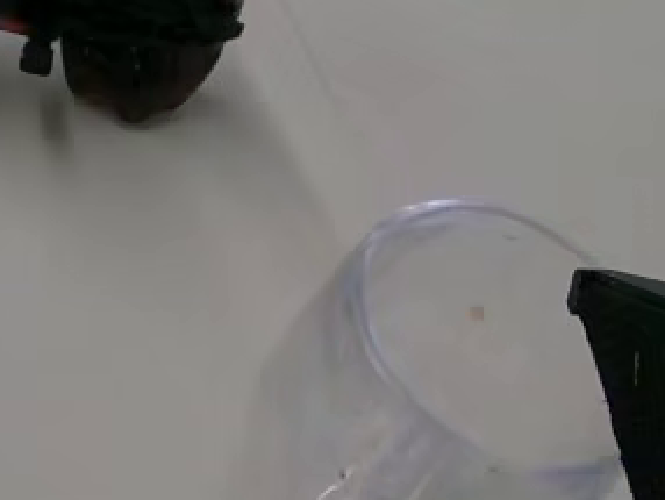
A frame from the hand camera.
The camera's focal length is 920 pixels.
Query: Which of pixel (133,203) or pixel (638,401) is the shorter distance from the camera?
Result: pixel (638,401)
Query: How far back from the lens is pixel (356,43), in centimeters? Digits only.
Result: 50.7
Query: If I'm looking through this camera, how far away is pixel (284,126), in centimeters? Digits only.
Result: 44.9
Query: Can you tell me whether pixel (291,161) or pixel (635,329) is closer to the camera?
Result: pixel (635,329)
Query: How far is pixel (663,326) from where the picture was taken, in centimeters? Digits only.
Result: 9.3
Query: Checking: how far is pixel (638,401) from pixel (291,161), in centimeters? Digits only.
Result: 34.6
